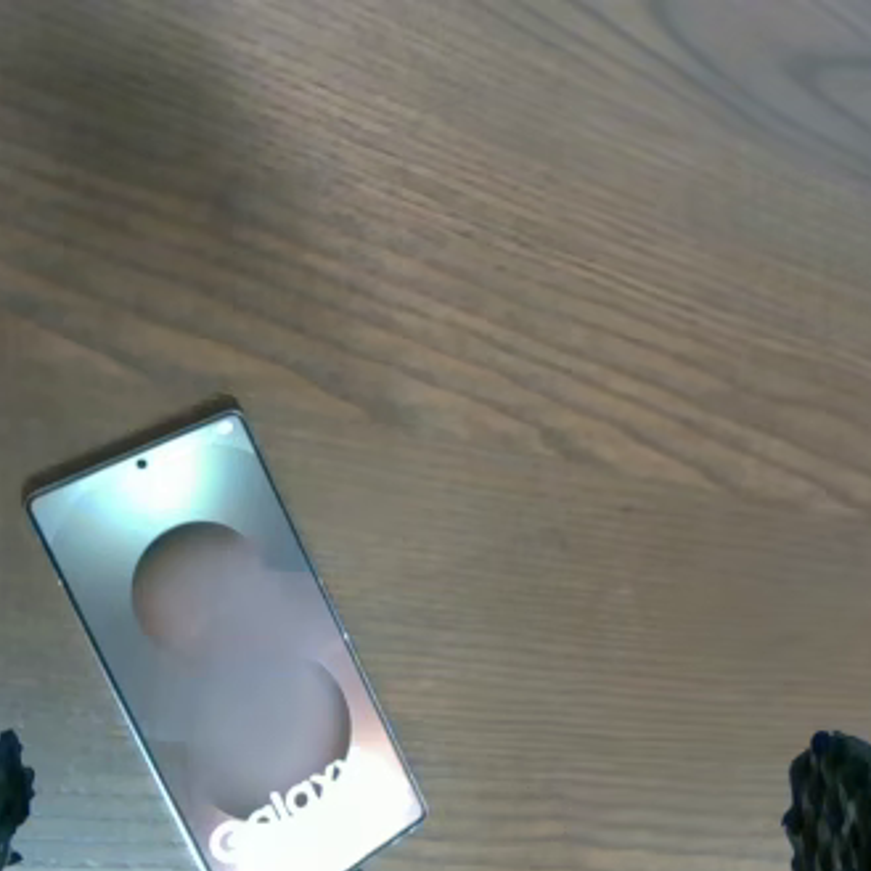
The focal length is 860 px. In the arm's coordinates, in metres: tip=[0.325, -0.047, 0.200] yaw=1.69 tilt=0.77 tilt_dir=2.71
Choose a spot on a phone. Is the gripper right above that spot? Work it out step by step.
Phone: pixel (252, 713)
Where the gripper would land: (112, 680)
Gap right in the picture ~ 0.047 m
Gap up in the picture ~ -0.011 m
Picture right, in the arm's axes = (cos(yaw), sin(yaw)) = (cos(1.69), sin(1.69)) = (-0.119, 0.993)
Picture up, in the arm's axes = (-sin(yaw), cos(yaw)) = (-0.993, -0.119)
Move = gap right * picture right + gap up * picture up = 0.047 * (-0.119, 0.993) + (-0.011) * (-0.993, -0.119) = (0.005, 0.048) m
New position = tip + move = (0.325, -0.047) + (0.005, 0.048) = (0.330, 0.001) m
Distance to move = sqrt(0.005**2 + 0.048**2) = 0.048 m
Lined up (within 0.02 m)? 0.048 >= 0.02, so no
